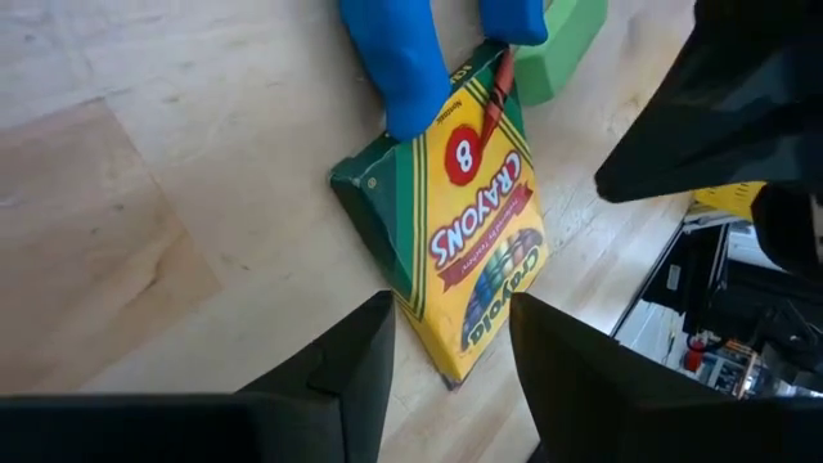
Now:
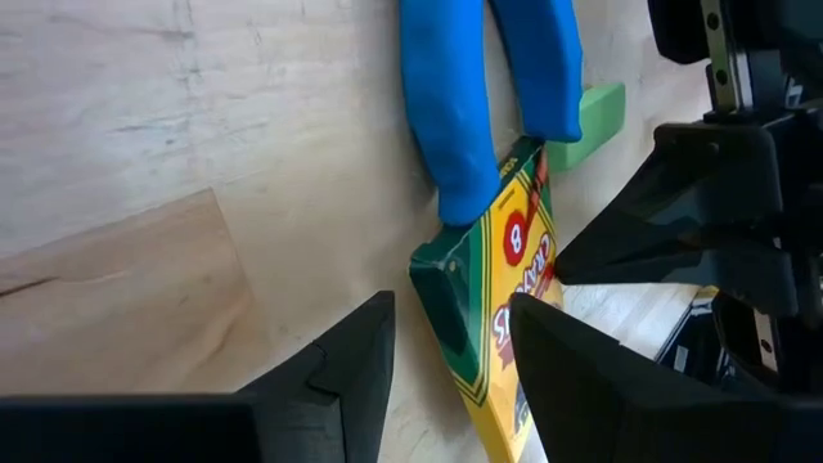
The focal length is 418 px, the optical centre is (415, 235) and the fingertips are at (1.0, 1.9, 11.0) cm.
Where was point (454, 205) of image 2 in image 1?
[402, 116]
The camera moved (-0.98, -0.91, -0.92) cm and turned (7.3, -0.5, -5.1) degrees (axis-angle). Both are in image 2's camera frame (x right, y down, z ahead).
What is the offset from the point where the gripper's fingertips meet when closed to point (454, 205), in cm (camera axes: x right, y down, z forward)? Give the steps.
Match in image 1: (402, 116)
Lens distortion: small
Corrected for the turn = (402, 116) rotated by (-7.3, 0.5, 5.1) degrees = (414, 171)
Disparity in x = 414 - 454 = -40 px
Pixels from centre = 414 - 415 = -1 px
Depth = (focal length · move right - pixels from centre · move ahead) / disparity = (418 · (-0.98) - (-1) · (-0.92)) / (-40) = (-409.64 - 0.92) / (-40) = -410.56 / (-40) = 10.3 cm
Right of the camera = (x - centre x) · depth / focal length = (454 - 415) · 10.3 / 418 = 1.0 cm
Down from the camera = (y - centre y) · depth / focal length = (205 - 235) · 10.3 / 418 = -0.7 cm
Offset = (right, down, depth) - fingertips = (1.0, -0.7, 10.3) - (1.0, 1.9, 11.0) = (0.0, -2.6, -0.7) cm
Would the fingertips close on that exact spot? no
